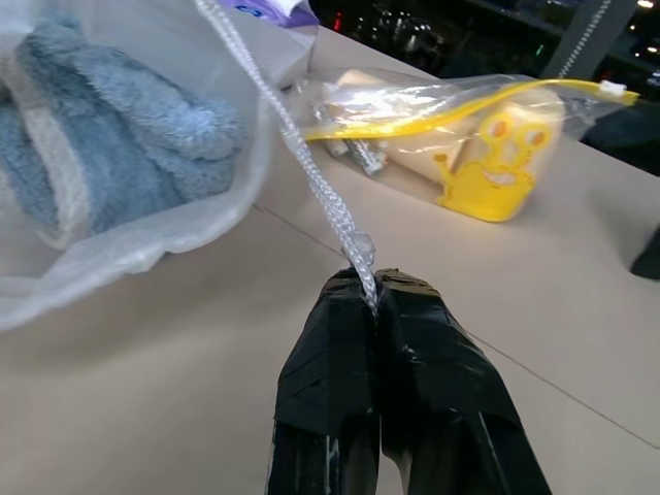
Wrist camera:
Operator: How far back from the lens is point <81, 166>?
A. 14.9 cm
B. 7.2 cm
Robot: A
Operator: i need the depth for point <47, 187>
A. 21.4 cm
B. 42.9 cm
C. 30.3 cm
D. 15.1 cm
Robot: D
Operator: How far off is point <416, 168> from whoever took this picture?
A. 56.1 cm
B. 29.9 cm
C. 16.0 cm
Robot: B
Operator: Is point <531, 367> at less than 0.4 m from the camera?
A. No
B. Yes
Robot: B
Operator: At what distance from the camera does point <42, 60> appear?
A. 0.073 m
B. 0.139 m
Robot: B
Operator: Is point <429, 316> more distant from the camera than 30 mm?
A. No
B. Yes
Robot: B
